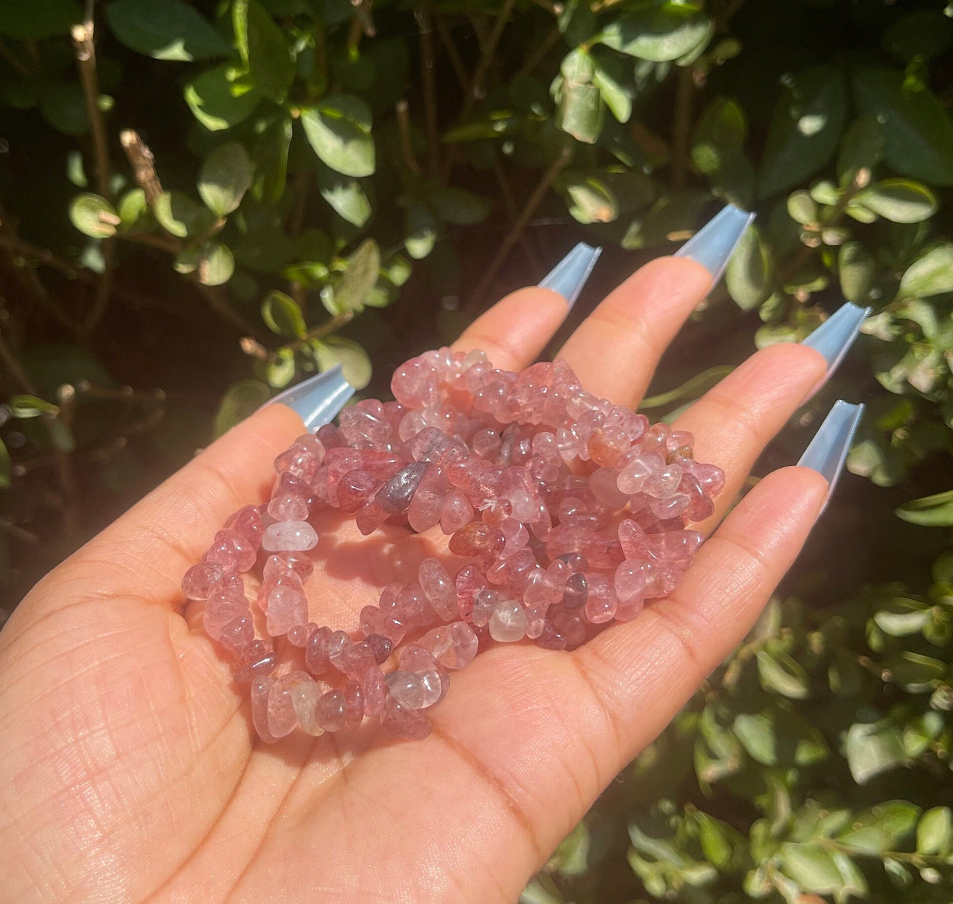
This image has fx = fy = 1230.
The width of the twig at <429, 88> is 0.3 cm.
